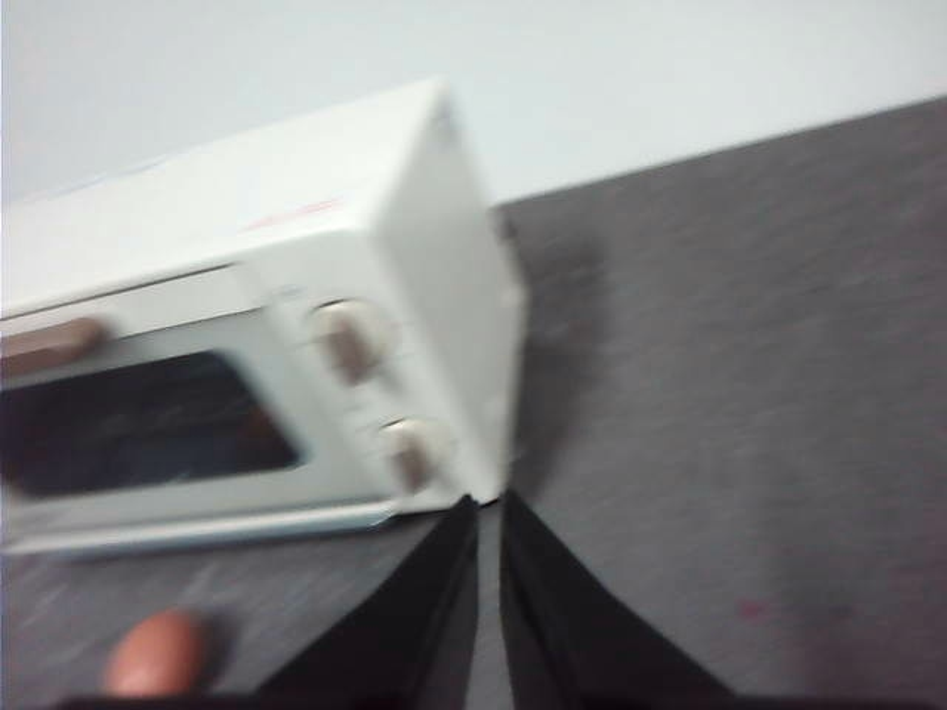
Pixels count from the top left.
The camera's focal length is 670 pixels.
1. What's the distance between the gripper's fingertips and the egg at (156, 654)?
31.2 centimetres.
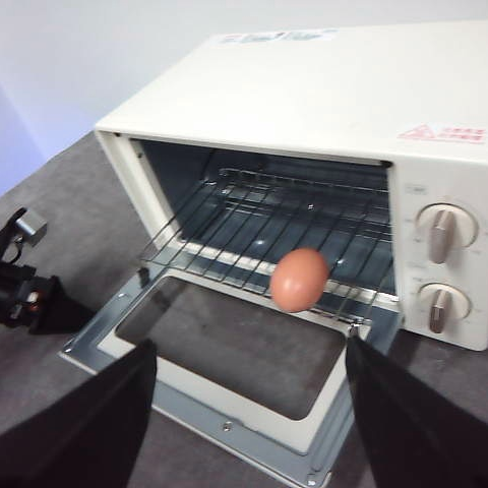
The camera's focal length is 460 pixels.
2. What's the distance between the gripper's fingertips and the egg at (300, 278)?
26.5 centimetres.
